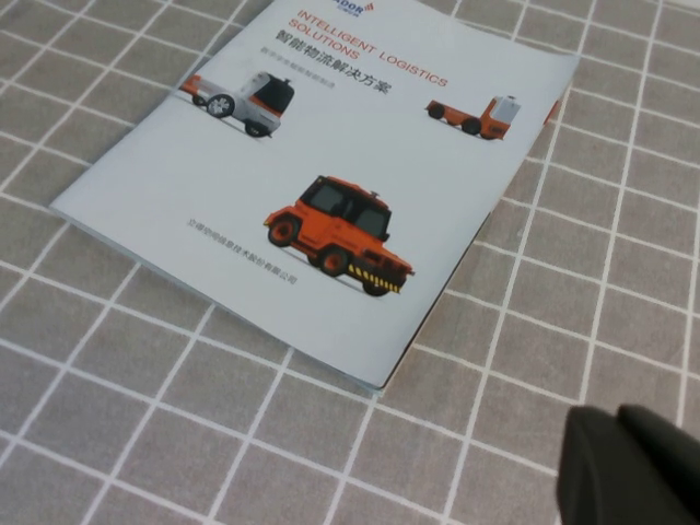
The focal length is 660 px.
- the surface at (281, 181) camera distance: 39.9 centimetres
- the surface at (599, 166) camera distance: 42.8 centimetres
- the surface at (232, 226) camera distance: 37.7 centimetres
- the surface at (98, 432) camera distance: 31.2 centimetres
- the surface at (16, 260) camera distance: 35.6 centimetres
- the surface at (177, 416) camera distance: 31.9 centimetres
